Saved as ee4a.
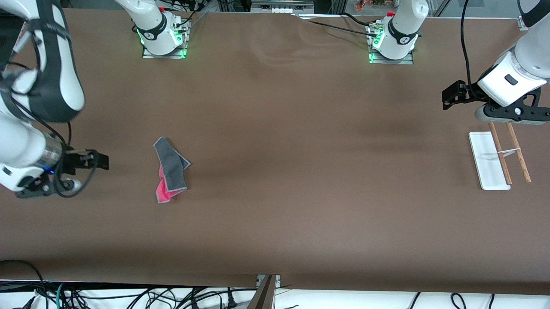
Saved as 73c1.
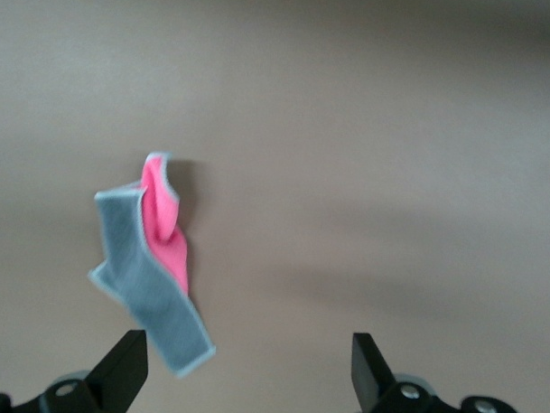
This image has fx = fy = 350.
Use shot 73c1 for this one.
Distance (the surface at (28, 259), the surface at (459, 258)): 0.52 meters
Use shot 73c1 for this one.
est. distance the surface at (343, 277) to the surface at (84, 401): 0.35 meters
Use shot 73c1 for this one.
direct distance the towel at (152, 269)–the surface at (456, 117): 0.39 meters
